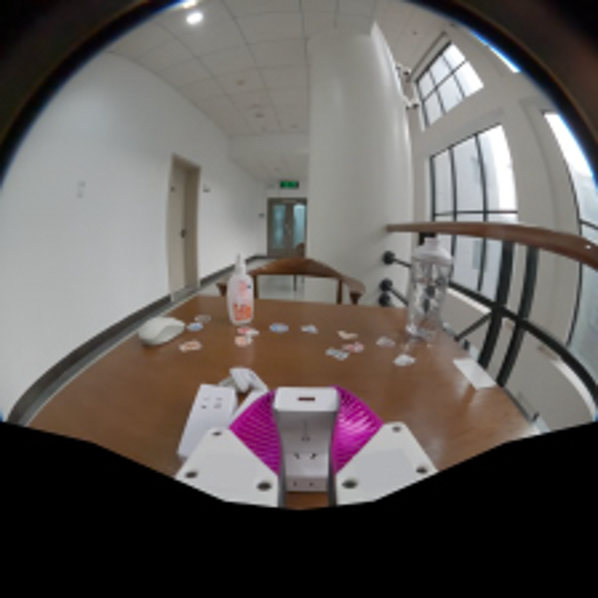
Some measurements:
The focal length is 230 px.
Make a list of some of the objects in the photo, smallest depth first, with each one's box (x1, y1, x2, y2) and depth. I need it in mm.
1. white paper card: [454, 358, 497, 390]; 326 mm
2. white computer mouse: [139, 318, 184, 344]; 372 mm
3. clear plastic bottle: [406, 238, 454, 342]; 386 mm
4. white spray bottle: [227, 254, 254, 326]; 465 mm
5. wooden chair: [216, 256, 366, 304]; 1170 mm

